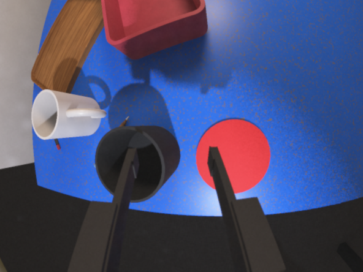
(1) How much do I need to move up or down, in my own frame, to center the gripper on the mug at column 147, row 157? Report lengths in inches. A rough figure will do.
Solution: 3 down
(2) Give me the fingertip distance to the bin at column 149, row 8. Report lengths in inches. A rough figure will do.
Solution: 10
(3) How far must the arm move sideways so the gripper is aligned with the tray at column 69, row 43? Report lengths in inches. A rough figure will do.
Solution: 8 left
(4) The mug at column 147, row 157 is to the right of the end effector, true? Yes or no?
Solution: no
(5) Am I to the right of the coaster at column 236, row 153, meaning I should slide left? Yes or no?
Solution: no
(6) What is the projected distance from the fingertips to the tray at column 69, row 43 along the approach direction? Report lengths in inches. A rough figure will do.
Solution: 9
